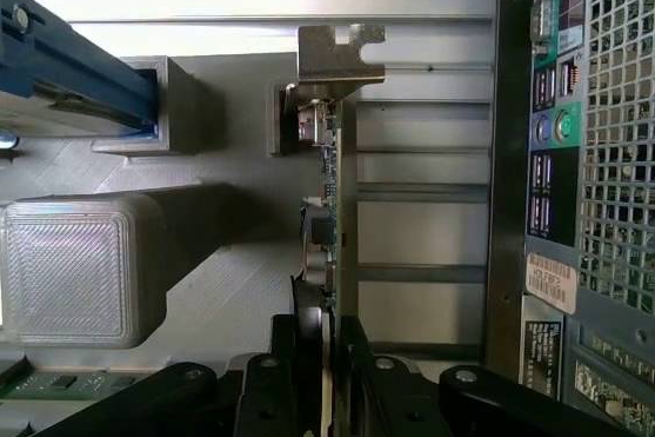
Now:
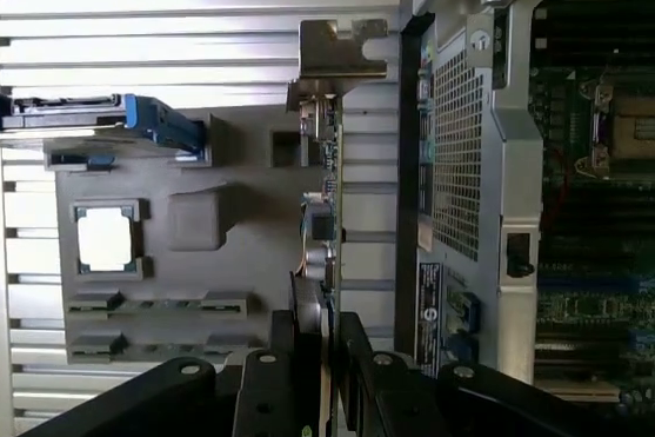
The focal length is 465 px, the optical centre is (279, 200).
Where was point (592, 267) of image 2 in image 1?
out of view
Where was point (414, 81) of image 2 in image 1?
[526, 11]
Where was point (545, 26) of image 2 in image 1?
out of view
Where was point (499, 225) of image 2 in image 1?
out of view
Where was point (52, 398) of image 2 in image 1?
out of view
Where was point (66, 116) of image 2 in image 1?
out of view
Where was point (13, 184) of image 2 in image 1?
out of view
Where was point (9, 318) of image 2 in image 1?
out of view
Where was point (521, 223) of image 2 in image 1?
out of view
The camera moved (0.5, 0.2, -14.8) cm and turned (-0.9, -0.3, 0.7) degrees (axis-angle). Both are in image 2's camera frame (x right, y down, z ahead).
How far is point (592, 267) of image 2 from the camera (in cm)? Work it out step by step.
Same point in image 1: out of view, so can't triangulate
Estimated depth: about 34.4 cm
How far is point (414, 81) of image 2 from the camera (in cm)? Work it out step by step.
Same point in image 1: (526, 11)
Lens distortion: small
With the camera's turn undone = (526, 11) rotated by (0.9, 0.3, -0.7) degrees = (528, -1)
Parallax in x = 528 - 414 = 114 px
Pixels from centre = 528 - 279 = 249 px
Depth = (focal length * move right - pixels from centre * move ahead) / parallax = (465 * 0.5 - 249 * (-14.8)) / 114 = (232.5 - (-3685.2)) / 114 = 3917.7 / 114 = 34.4 cm
